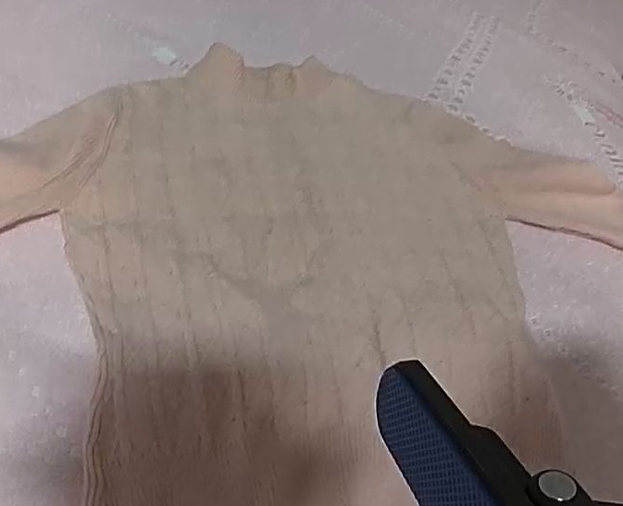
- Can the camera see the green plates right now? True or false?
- false
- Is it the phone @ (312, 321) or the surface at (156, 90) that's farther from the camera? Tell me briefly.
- I'd need a view that shows the phone, and this one doesn't.
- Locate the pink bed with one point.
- (58, 5)
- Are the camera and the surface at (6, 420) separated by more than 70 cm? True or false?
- false
